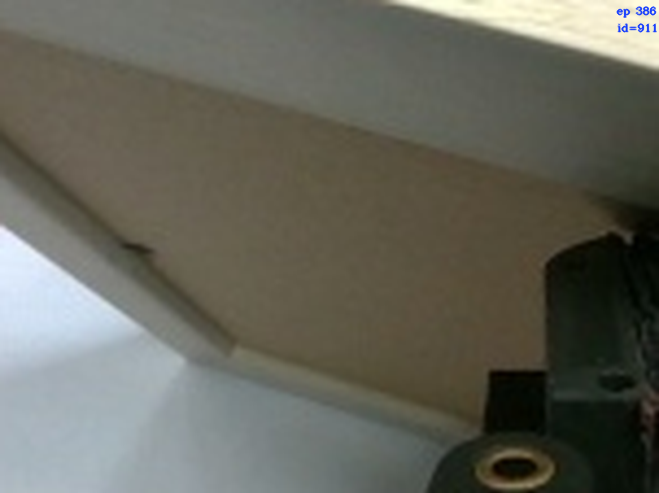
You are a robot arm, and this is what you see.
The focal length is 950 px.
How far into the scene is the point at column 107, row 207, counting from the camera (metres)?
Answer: 0.211 m
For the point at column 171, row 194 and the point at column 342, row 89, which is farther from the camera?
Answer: The point at column 171, row 194
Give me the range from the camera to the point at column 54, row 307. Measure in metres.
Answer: 0.303 m
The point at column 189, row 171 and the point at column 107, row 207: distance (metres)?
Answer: 0.038 m
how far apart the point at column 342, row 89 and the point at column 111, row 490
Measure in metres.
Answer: 0.194 m
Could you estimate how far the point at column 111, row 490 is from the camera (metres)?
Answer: 0.258 m
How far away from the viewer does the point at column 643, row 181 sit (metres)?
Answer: 0.082 m
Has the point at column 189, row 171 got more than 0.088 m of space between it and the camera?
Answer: Yes
